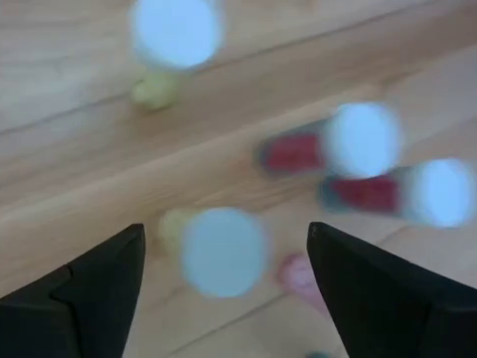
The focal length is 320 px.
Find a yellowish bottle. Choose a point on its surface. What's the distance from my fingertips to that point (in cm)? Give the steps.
Where the fingertips would meet: at (226, 238), depth ≈ 11.0 cm
Yellowish bottle: at (220, 252), depth ≈ 9.3 cm
Forward = object depth - fingertip depth = 9.3 - 11.0 = -1.7 cm
Right of the fingertips ≈ -0.3 cm
Down from the fingertips ≈ 0.1 cm
Distance = sqrt(forward^2 + right^2 + down^2) = sqrt((-1.7)^2 + (-0.3)^2 + 0.1^2) = 1.7 cm
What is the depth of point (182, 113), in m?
0.157
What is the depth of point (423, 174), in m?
0.120
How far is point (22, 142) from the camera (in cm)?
13.7
